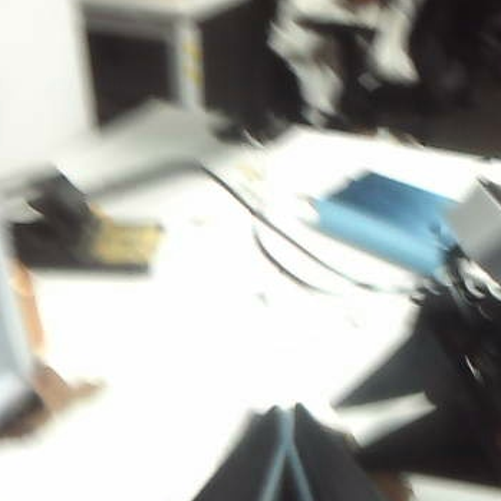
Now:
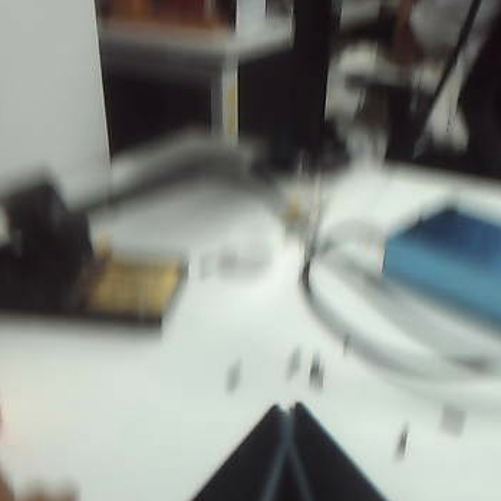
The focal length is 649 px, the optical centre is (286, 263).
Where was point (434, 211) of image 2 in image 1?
[360, 175]
